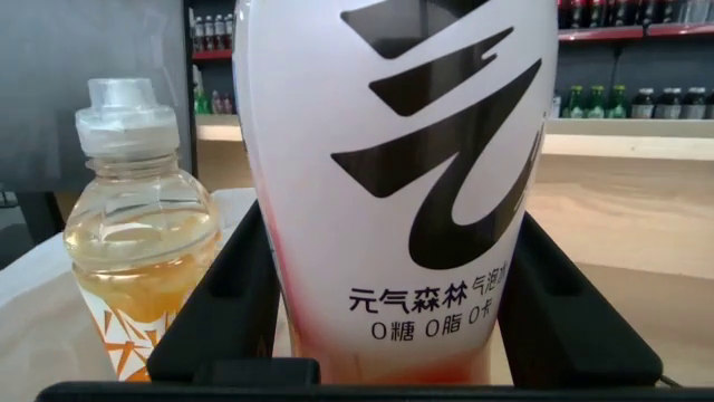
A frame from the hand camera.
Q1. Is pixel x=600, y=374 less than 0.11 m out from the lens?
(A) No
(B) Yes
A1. B

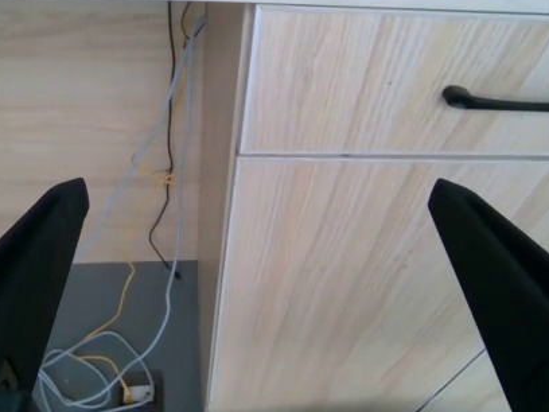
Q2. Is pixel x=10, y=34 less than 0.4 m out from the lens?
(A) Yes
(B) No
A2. B

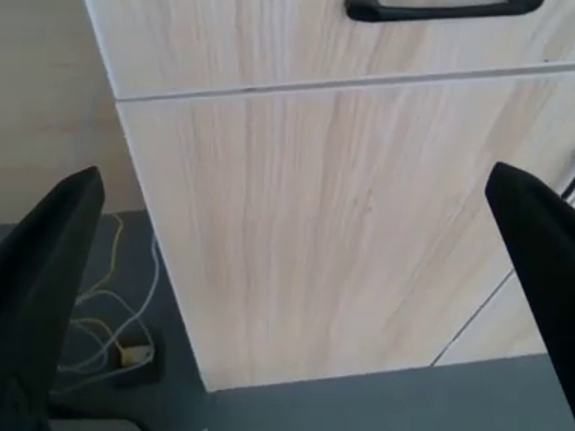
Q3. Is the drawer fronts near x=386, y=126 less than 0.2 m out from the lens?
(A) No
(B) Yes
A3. A

